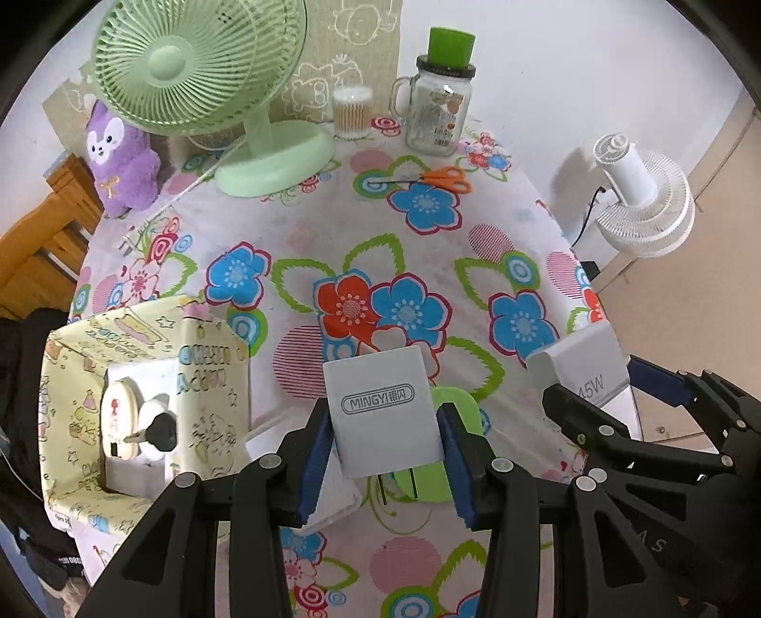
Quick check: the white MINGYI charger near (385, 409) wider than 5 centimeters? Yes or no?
no

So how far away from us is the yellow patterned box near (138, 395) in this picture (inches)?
Close to 8.1 inches.

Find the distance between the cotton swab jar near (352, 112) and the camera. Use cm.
Maybe 31.5 centimeters.

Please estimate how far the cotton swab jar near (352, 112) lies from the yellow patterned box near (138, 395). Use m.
Around 0.426 meters, point to point.

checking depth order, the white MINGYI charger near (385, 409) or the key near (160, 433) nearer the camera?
The white MINGYI charger, I think.

